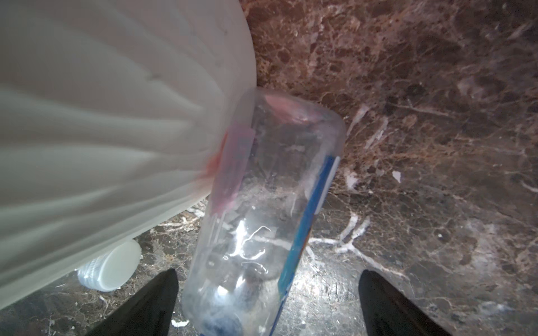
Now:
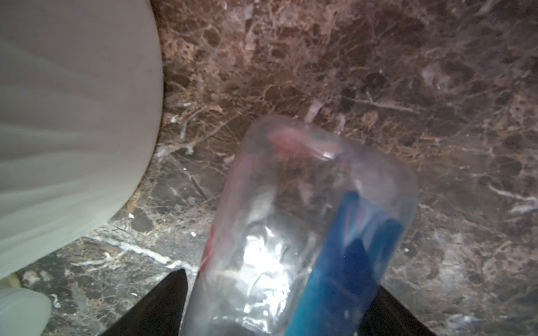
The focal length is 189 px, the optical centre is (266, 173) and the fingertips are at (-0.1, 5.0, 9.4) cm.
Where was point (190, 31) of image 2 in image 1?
[268, 52]
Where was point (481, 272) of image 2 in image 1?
[514, 263]
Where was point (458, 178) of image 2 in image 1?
[491, 174]
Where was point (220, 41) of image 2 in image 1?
[290, 59]
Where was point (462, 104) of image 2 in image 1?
[495, 110]
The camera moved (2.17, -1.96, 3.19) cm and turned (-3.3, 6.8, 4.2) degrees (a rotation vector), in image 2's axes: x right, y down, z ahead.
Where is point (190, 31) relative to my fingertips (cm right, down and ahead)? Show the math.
In image 1: (268, 52)
Lens distortion: small
Without the rotation = (268, 52) rotated by (3.3, -6.8, -4.2) degrees = (235, 36)
Disparity in x = 235 - 190 = 45 px
Pixels from centre = 235 - 266 = -31 px
Depth = (focal length * move right - pixels from centre * move ahead) / disparity = (189 * 2.17 - (-31) * 3.19) / 45 = (410.13 - (-98.89)) / 45 = 509.02 / 45 = 11.3 cm
Right of the camera: about -4.6 cm
Down from the camera: about -8.0 cm
Offset = (right, down, depth) - fingertips = (-4.6, -8.0, 11.3) - (-0.1, 5.0, 9.4) = (-4.5, -13.0, 1.9) cm
Between the fingers? no
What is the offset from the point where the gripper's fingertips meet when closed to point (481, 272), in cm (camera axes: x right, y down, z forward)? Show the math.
In image 1: (514, 263)
Lens distortion: small
Without the rotation = (514, 263) rotated by (3.3, -6.8, -4.2) degrees = (461, 225)
Disparity in y = 225 - 272 = -47 px
Pixels from centre = 225 - 173 = 52 px
Depth = (focal length * move down - pixels from centre * move ahead) / disparity = (189 * (-1.96) - 52 * 3.19) / (-47) = (-370.44 - 165.88) / (-47) = -536.32 / (-47) = 11.4 cm
Right of the camera: about 13.1 cm
Down from the camera: about 5.6 cm
Offset = (right, down, depth) - fingertips = (13.1, 5.6, 11.4) - (-0.1, 5.0, 9.4) = (13.2, 0.6, 2.0) cm
Between the fingers? no
